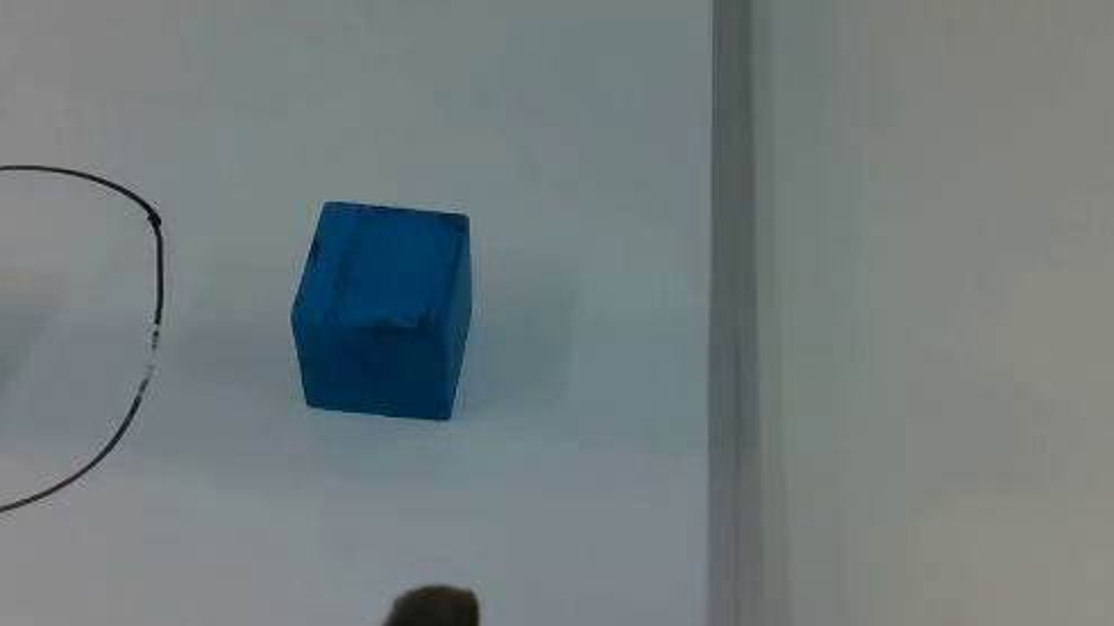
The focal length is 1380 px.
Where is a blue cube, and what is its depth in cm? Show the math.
Location: (384, 300)
Opposite edges: (372, 412), (392, 209)
Size in pixels = sqrt((392 - 372)^2 + (412 - 209)^2) = 204 px
Actual size: about 6.7 cm
Distance from the camera = focal length * actual size / size in pixels = 1380 * 6.7 / 204 = 45.3 cm
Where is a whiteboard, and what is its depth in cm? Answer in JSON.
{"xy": [252, 69], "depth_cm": 57.7}
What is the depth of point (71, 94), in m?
0.57
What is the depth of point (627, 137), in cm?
55.0
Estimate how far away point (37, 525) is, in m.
0.43
